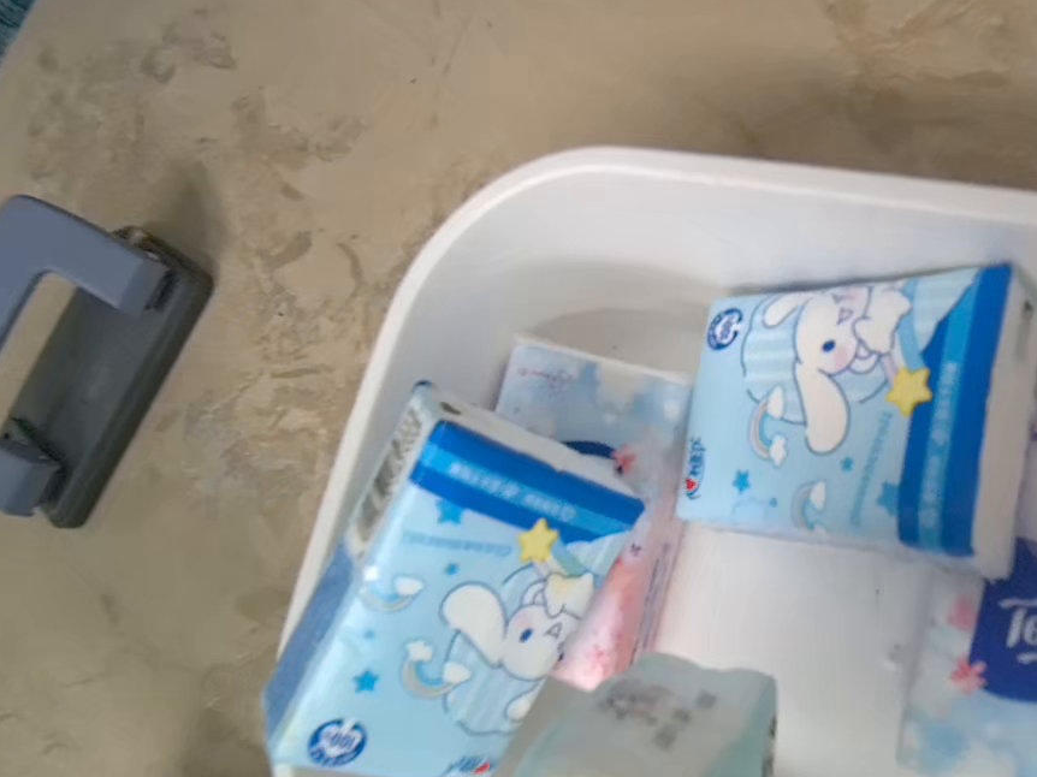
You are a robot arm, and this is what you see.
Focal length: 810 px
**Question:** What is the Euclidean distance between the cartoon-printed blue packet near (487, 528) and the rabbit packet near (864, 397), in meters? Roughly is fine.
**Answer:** 0.08 meters

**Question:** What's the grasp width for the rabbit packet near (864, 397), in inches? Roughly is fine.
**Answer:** 2 inches

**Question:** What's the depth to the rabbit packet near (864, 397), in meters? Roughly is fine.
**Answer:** 0.17 meters

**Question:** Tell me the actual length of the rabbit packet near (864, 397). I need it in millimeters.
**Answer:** 74 millimeters

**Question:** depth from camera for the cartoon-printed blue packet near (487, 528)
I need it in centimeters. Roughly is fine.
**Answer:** 16 centimeters

